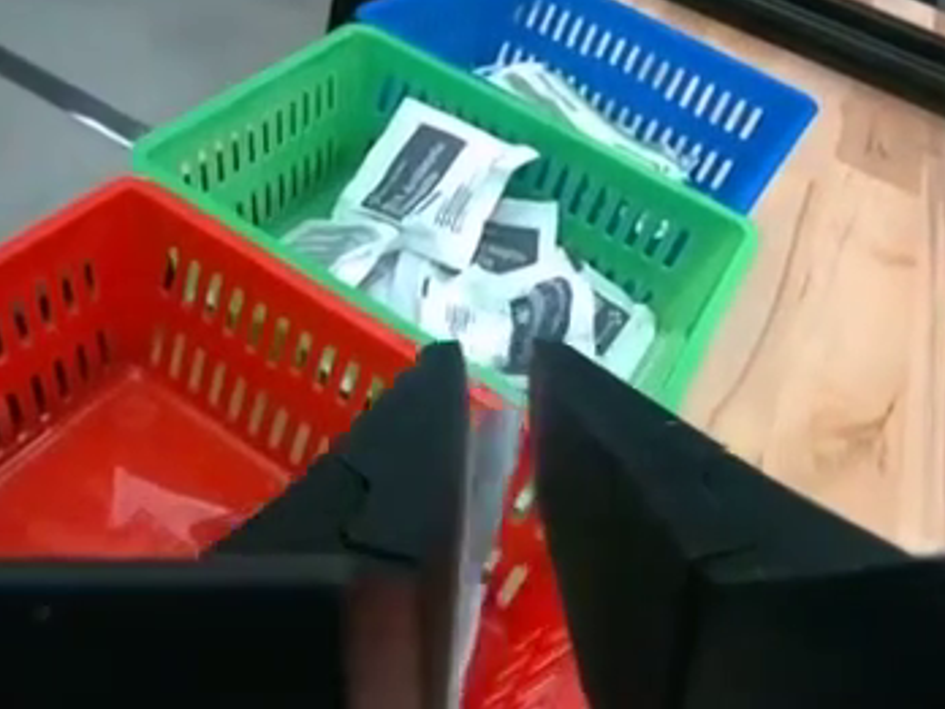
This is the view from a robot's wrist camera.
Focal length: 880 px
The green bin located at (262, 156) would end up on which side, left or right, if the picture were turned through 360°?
Left

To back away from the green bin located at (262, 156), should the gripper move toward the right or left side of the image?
Right

